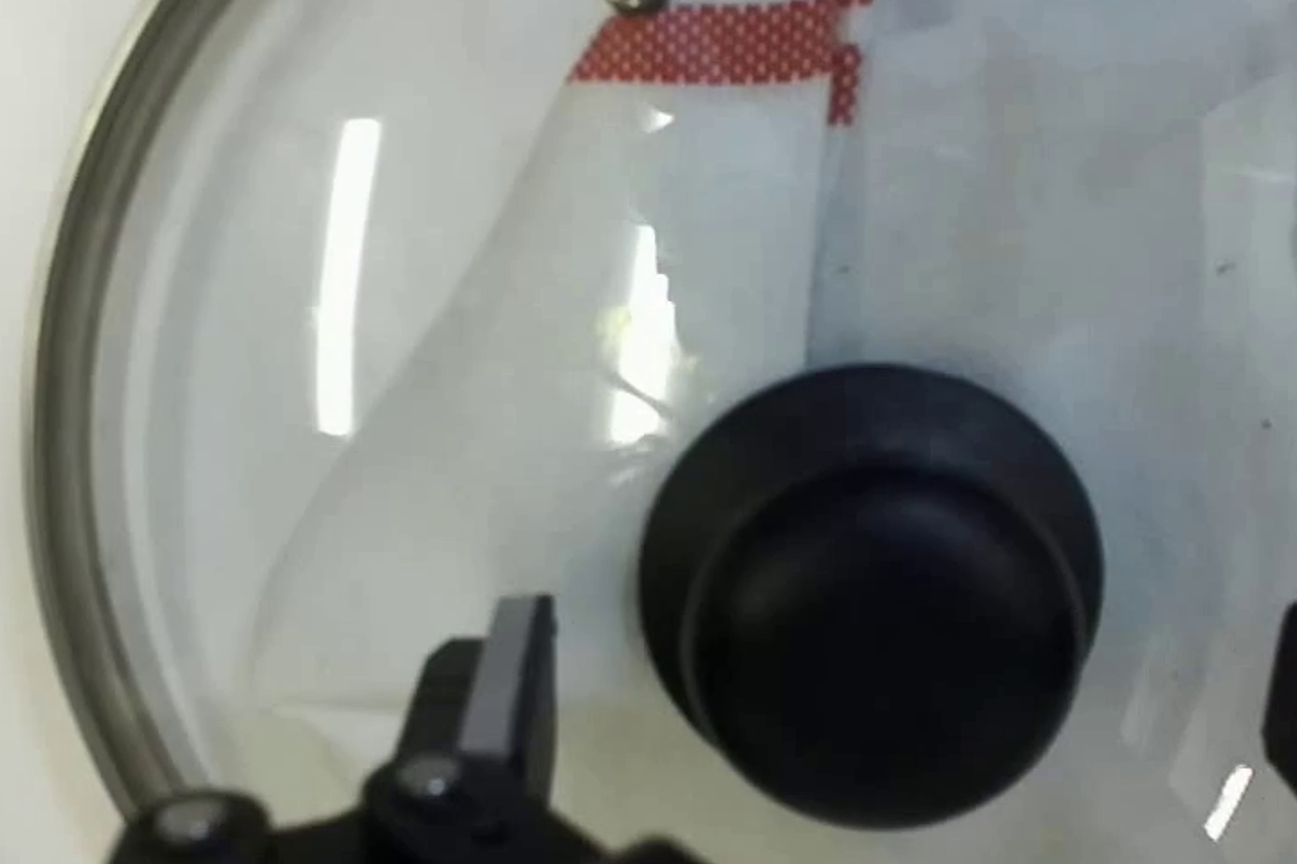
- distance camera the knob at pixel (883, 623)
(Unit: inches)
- 7.0 in
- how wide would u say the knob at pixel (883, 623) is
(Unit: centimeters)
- 6.7 cm
